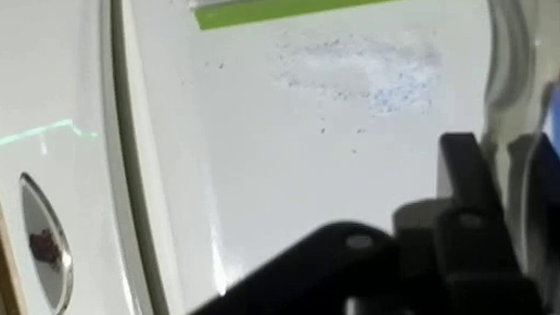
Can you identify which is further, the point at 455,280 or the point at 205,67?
the point at 205,67

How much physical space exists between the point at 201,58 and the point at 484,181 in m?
0.279

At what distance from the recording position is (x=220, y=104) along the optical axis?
41.4 cm

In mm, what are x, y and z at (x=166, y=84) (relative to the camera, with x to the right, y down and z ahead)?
(-58, -38, 415)

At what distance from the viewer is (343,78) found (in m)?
0.400

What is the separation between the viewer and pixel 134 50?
423 mm

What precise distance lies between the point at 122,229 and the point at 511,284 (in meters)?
0.384

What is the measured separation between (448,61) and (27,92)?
0.233 meters

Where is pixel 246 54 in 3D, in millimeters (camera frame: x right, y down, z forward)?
(-16, -52, 402)

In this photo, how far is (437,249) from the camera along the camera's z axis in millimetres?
122

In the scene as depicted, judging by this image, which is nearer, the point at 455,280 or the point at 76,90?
the point at 455,280

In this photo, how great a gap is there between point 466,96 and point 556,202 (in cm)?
27.1

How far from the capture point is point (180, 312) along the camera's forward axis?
1.591ft

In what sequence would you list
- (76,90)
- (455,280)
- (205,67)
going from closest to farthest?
1. (455,280)
2. (205,67)
3. (76,90)

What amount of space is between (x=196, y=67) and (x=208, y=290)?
0.422 ft

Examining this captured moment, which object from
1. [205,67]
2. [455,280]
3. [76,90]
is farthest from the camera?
[76,90]

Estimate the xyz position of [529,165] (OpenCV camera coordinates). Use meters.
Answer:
(0.049, 0.002, 0.153)

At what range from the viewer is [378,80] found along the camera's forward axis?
40.0 centimetres

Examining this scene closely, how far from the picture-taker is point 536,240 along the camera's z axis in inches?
5.74

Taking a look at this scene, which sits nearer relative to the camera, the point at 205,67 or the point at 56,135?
the point at 205,67

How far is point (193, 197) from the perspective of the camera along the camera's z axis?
17.26 inches

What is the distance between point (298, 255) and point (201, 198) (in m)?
0.320

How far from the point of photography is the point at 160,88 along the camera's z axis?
1.369ft
